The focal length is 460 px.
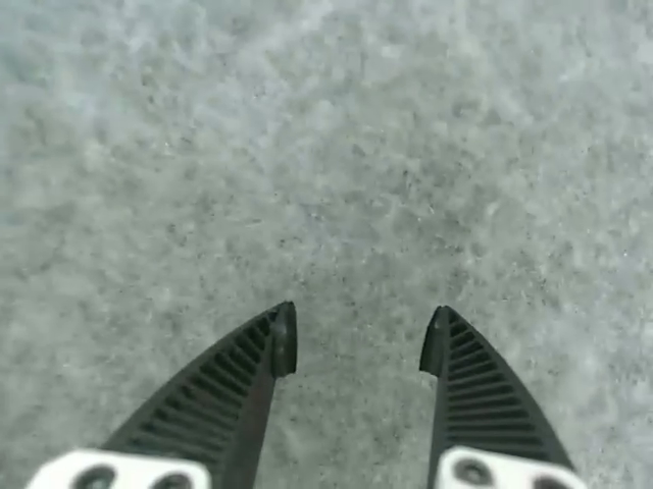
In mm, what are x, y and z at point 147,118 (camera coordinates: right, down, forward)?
(-49, -33, 119)

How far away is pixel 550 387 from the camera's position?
0.16m

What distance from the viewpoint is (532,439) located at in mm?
83

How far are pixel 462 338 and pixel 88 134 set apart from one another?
4.17 inches

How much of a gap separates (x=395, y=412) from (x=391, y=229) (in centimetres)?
5.7

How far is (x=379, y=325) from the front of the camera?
0.14 meters

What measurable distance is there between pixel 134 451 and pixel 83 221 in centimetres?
6.2

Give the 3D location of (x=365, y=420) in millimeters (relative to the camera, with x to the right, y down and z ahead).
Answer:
(9, 54, 141)

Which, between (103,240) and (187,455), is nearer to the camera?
(187,455)

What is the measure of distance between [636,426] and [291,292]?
0.471 ft

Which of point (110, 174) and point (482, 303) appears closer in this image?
point (110, 174)

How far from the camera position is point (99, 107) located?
11.6cm

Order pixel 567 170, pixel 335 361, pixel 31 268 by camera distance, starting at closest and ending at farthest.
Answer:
pixel 31 268 → pixel 335 361 → pixel 567 170

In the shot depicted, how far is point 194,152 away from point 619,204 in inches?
5.87

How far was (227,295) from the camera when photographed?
0.12 metres

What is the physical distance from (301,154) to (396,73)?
4.0 centimetres

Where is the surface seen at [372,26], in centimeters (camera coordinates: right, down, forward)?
(1.1, -6.5, 13.8)

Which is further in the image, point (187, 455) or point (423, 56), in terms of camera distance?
point (423, 56)

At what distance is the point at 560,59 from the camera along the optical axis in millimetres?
159

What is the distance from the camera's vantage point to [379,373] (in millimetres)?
142

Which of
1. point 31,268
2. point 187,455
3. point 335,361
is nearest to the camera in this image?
point 187,455

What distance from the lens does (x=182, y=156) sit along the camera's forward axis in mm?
122

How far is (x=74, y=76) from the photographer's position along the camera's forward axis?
114 millimetres
